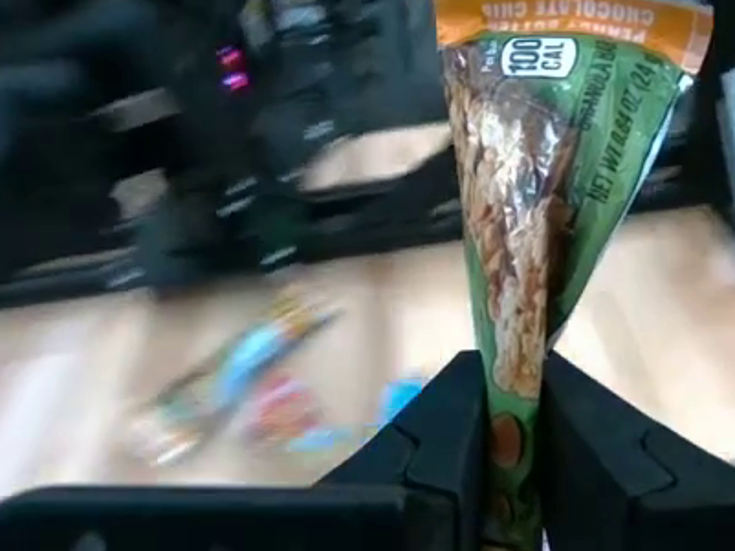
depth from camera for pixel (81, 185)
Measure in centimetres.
around 21.7 cm
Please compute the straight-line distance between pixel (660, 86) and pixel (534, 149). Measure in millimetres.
around 20 mm
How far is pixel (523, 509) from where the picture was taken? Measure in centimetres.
around 8.4 cm
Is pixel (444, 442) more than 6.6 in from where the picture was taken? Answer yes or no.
no
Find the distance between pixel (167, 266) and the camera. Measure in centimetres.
around 43.0 cm
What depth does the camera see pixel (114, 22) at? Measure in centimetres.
around 19.6 cm
